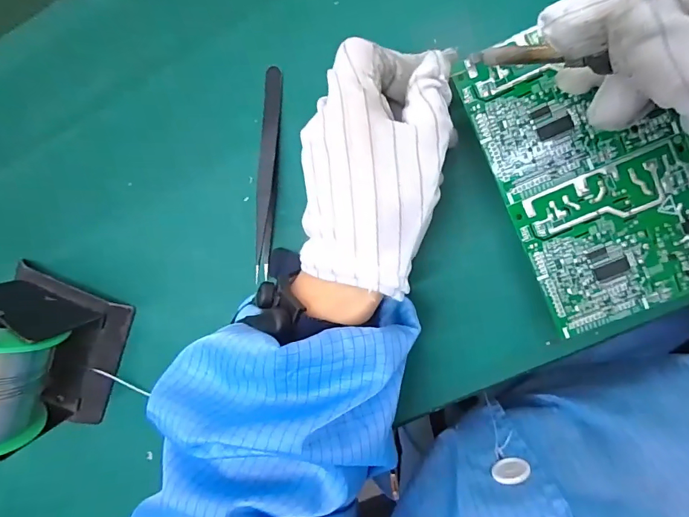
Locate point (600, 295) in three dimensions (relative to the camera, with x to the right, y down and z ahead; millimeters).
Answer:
(144, 21, 228)

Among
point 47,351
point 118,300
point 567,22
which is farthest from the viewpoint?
point 118,300

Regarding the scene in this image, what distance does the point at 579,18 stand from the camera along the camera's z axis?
162mm

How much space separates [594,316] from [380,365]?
127 mm

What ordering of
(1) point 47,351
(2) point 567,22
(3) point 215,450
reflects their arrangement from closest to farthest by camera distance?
(2) point 567,22, (3) point 215,450, (1) point 47,351

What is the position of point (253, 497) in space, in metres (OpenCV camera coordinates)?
(-0.044, 0.119, 0.216)

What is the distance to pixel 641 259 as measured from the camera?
0.222 m

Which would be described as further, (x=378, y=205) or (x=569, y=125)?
(x=569, y=125)

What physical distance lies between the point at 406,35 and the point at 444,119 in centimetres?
8.8

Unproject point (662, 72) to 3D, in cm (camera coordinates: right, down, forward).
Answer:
(11.7, -6.8, 14.8)

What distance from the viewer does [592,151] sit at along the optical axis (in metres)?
0.221

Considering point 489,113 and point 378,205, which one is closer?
point 378,205

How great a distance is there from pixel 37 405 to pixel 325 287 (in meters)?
0.205

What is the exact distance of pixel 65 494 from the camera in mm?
349

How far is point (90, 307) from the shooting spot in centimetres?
29.9

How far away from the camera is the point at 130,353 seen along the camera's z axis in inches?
12.36

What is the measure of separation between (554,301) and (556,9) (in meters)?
0.146

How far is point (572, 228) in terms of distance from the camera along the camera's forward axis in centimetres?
22.8

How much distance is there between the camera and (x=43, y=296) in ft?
0.977

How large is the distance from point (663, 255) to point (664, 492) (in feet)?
0.386

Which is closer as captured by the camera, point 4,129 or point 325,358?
point 325,358

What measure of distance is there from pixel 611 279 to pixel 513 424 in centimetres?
10.5

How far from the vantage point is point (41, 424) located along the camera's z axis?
0.942ft
